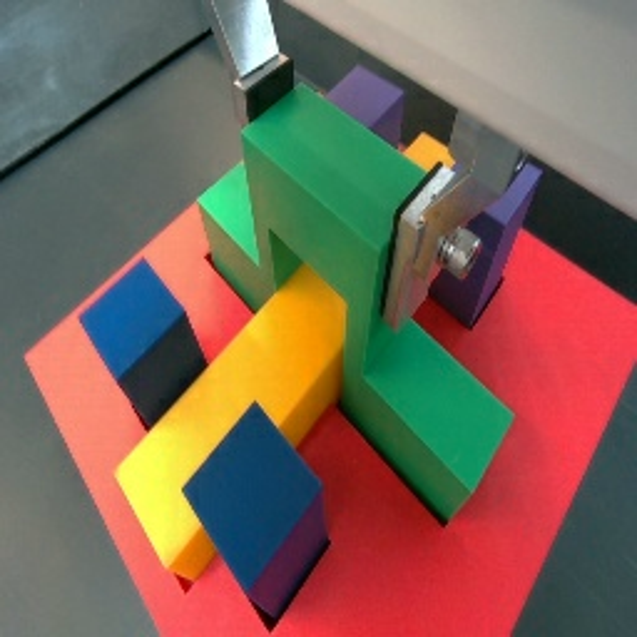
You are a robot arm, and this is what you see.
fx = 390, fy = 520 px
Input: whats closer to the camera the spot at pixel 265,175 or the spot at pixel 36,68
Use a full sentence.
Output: In the depth comparison of the spot at pixel 265,175 and the spot at pixel 36,68, the closer one is the spot at pixel 265,175.
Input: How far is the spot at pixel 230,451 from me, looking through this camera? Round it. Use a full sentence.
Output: Relative to the camera, the spot at pixel 230,451 sits at a depth of 12 cm.
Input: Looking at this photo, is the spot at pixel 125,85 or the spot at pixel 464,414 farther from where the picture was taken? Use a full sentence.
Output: When the spot at pixel 125,85 and the spot at pixel 464,414 are compared by camera distance, the farther is the spot at pixel 125,85.
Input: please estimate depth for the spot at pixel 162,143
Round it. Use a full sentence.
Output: The z-distance from the camera to the spot at pixel 162,143 is 36 cm.
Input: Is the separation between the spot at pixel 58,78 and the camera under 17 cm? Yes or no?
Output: No
